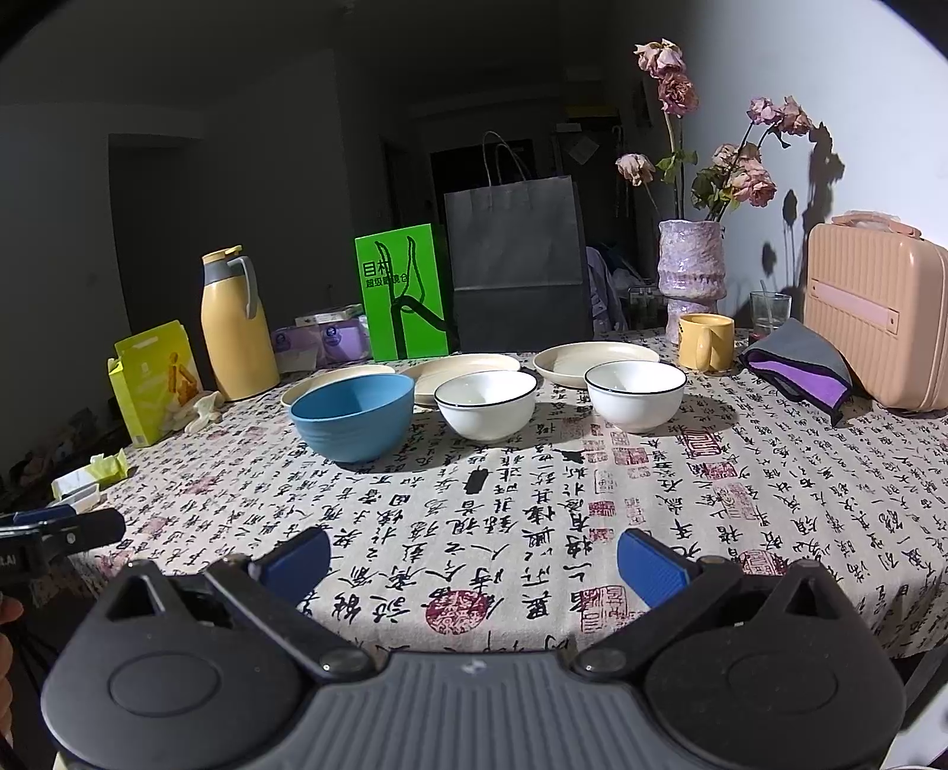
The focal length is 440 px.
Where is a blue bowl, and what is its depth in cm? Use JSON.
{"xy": [350, 420], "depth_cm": 43.9}
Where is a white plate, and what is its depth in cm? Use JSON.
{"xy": [577, 354], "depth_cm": 75.2}
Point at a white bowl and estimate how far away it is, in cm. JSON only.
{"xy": [637, 394], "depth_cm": 43.2}
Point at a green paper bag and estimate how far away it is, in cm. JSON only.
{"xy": [403, 266], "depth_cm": 86.0}
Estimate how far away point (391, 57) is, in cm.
273.3
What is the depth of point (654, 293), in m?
2.125
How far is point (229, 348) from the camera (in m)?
0.797
